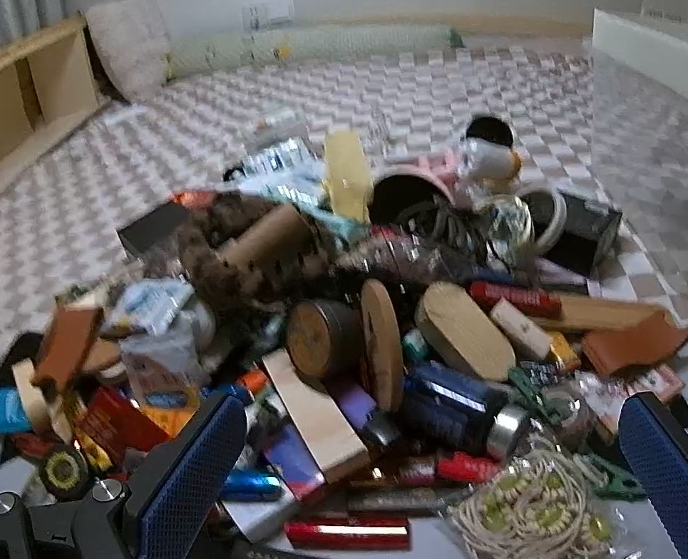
pixel <411, 391> distance from lens:
29.2 cm
range offset pixel <592, 310> behind pixel <594, 429>:
6.5 cm
pixel <342, 433> observed depth:
27.2 cm
camera-to-pixel <284, 357> distance:
34.3 cm
more distant of pixel <211, 223> / pixel <336, 490>:
pixel <211, 223>
3D dist pixel <211, 223> to pixel <284, 357>:
16.1 cm
Distance (pixel <342, 433>, pixel <411, 391>):
5.7 cm
